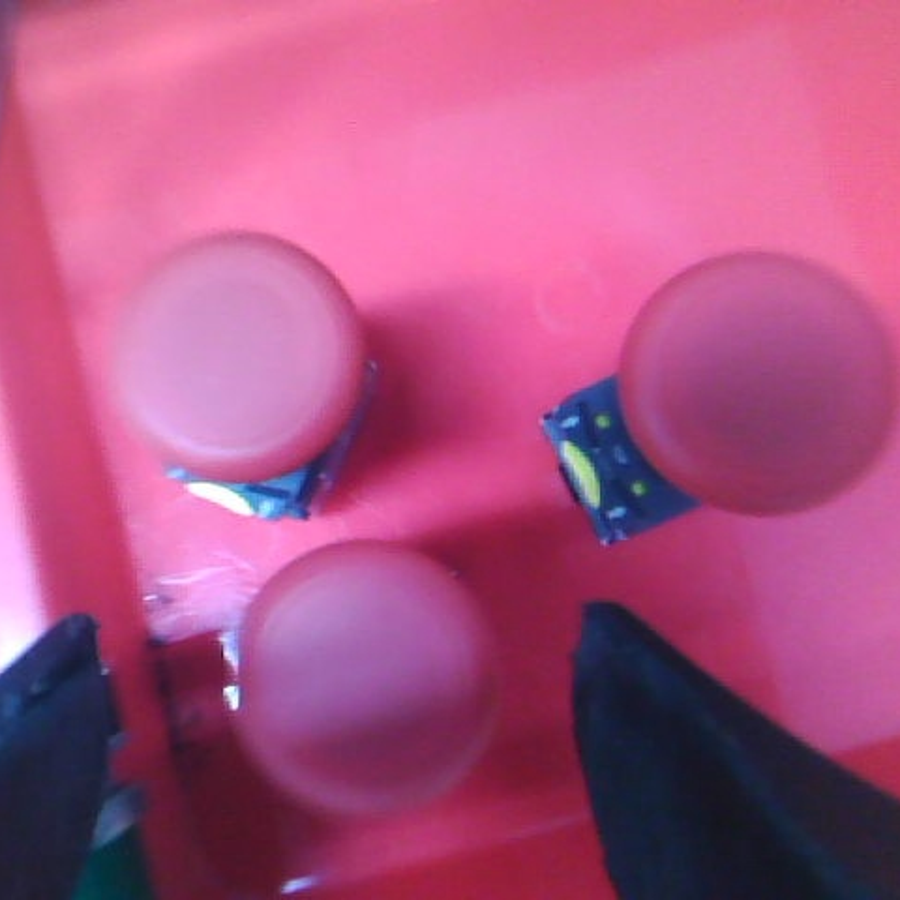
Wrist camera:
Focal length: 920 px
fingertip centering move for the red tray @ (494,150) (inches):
right: 1 and up: 2
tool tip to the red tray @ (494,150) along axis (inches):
5
